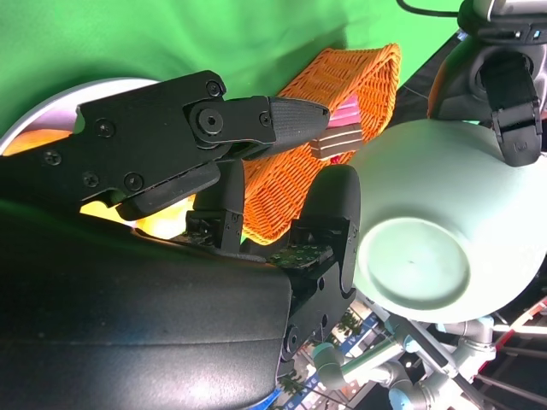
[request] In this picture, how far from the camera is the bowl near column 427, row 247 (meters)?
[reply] 0.251
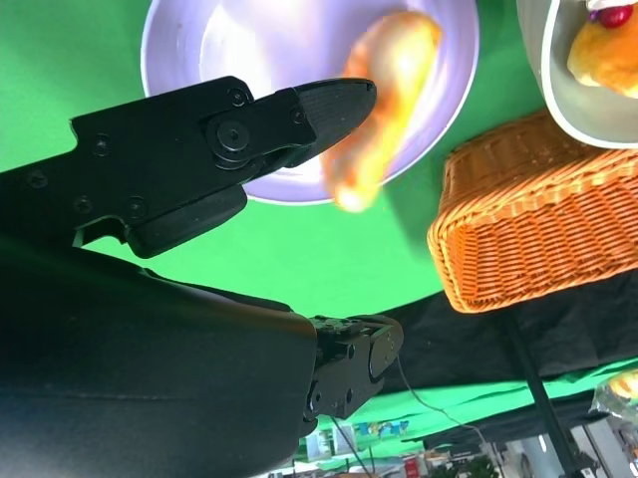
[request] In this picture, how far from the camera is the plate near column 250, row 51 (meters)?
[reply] 0.214
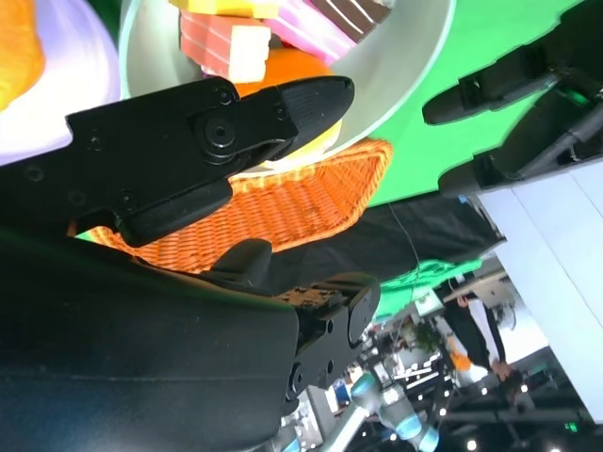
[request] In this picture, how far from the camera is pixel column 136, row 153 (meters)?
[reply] 0.068
